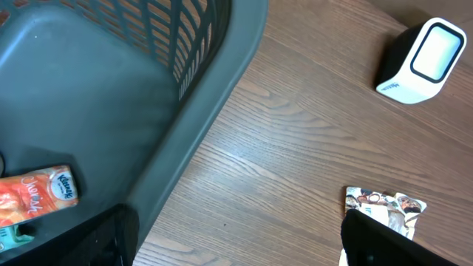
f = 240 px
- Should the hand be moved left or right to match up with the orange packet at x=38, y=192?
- Left
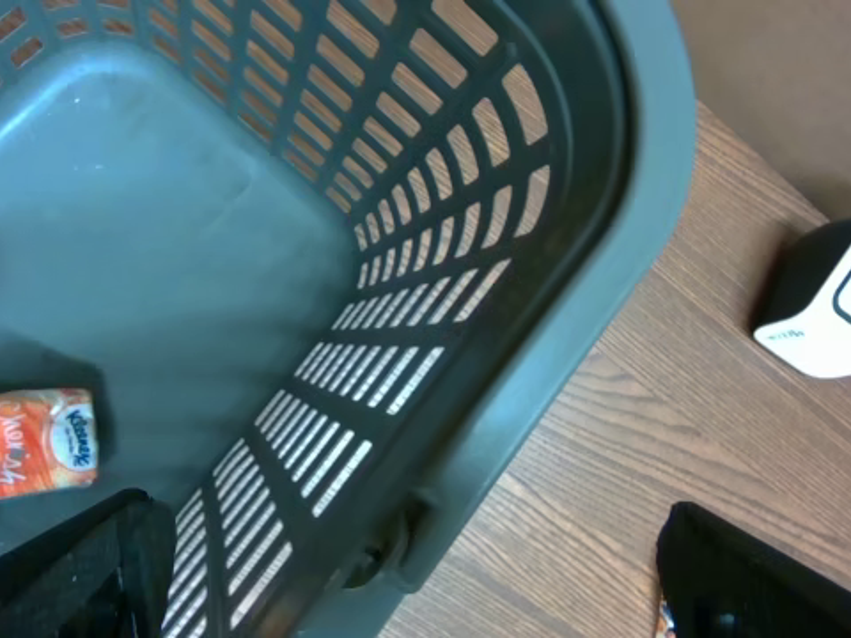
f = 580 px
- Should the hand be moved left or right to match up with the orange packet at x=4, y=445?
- Left
